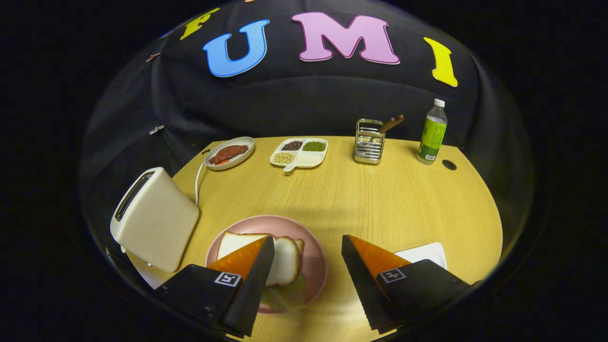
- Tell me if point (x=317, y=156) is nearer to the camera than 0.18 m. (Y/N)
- N
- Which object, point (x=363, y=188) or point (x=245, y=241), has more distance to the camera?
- Point (x=363, y=188)
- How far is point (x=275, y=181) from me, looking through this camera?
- 0.385 m
